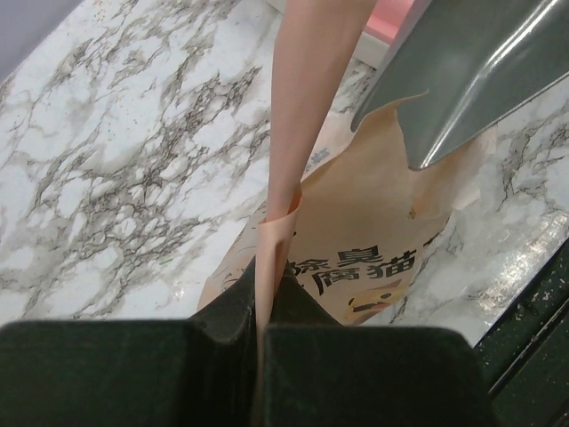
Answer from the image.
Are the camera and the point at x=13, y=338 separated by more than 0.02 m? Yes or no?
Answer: yes
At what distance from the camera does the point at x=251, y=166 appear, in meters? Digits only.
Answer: 0.406
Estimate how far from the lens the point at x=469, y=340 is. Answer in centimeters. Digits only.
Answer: 31.7
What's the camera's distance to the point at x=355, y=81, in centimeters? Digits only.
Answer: 40.4
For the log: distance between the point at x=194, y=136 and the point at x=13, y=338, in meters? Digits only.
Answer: 0.424
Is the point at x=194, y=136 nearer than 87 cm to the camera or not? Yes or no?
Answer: yes
